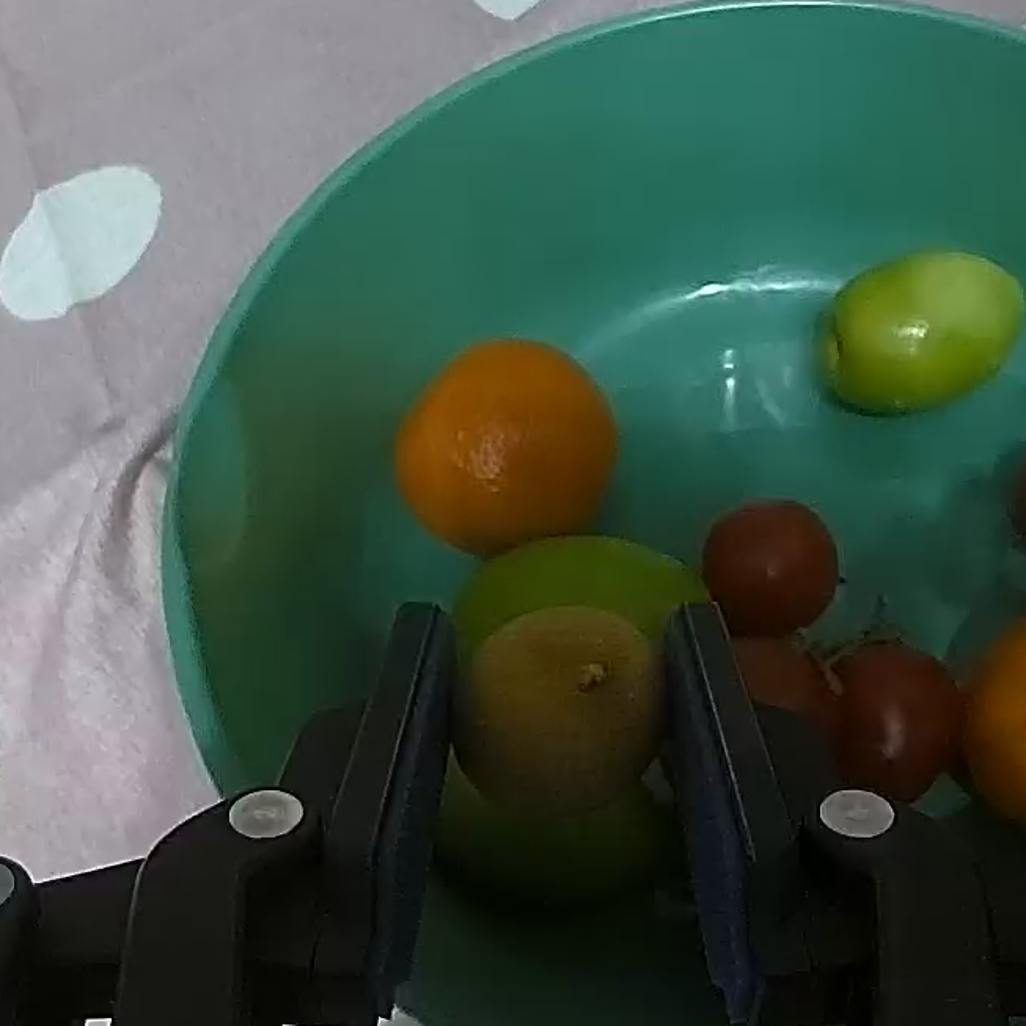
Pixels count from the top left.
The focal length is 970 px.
[request] Give me the range from the camera to the green oval fruit at column 913, row 332.
[reply] 19.7 cm.
[request] Any idea how wide the green oval fruit at column 913, row 332 is?
[reply] 3.4 cm.
[request] Which sits further from the lens, the small brownish-yellow fruit at column 564, row 693 or the green bowl?
[reply] The green bowl.
